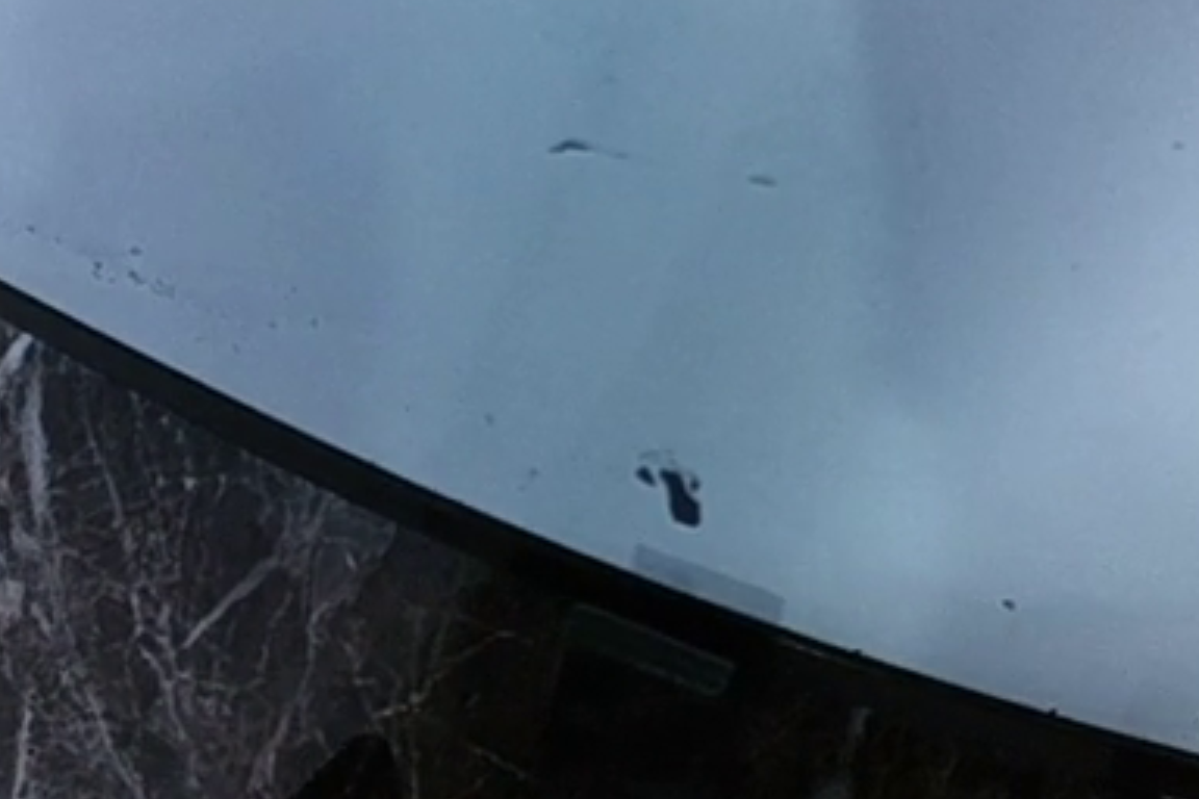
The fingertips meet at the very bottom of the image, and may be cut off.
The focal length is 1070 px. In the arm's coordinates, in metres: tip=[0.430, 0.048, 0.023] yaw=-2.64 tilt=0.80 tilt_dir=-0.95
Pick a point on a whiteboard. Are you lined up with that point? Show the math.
Whiteboard: at (972, 79)
Where the gripper would land if lowered vertically: (734, 783)
Offset right in the image: about 0.021 m
Offset up in the image: about 0.046 m
Image right, in the arm's axes = (cos(yaw), sin(yaw)) = (cos(-2.64), sin(-2.64)) = (-0.877, -0.481)
Image up, in the arm's axes = (-sin(yaw), cos(yaw)) = (0.481, -0.877)
Move = offset right * image right + offset up * image up = 0.021 * (-0.877, -0.481) + 0.046 * (0.481, -0.877) = (0.004, -0.050) m
New position = tip + move = (0.430, 0.048) + (0.004, -0.050) = (0.434, -0.002) m
Length of the move = sqrt(0.004^2 + (-0.050)^2) = 0.050 m
Lined up (within 0.02 m)? 0.050 >= 0.02, so no
